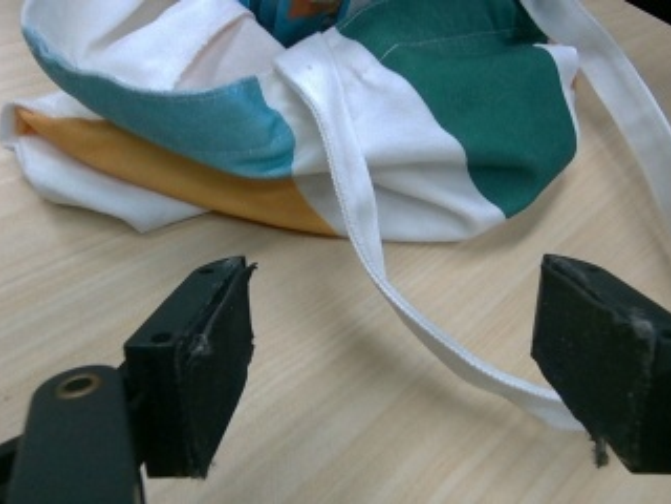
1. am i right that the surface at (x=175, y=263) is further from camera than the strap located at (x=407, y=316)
Yes
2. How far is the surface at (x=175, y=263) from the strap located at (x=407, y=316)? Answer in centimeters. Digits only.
9.2
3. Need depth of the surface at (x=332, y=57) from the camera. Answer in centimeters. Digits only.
17.6
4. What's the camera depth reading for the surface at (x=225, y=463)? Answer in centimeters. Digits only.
13.7
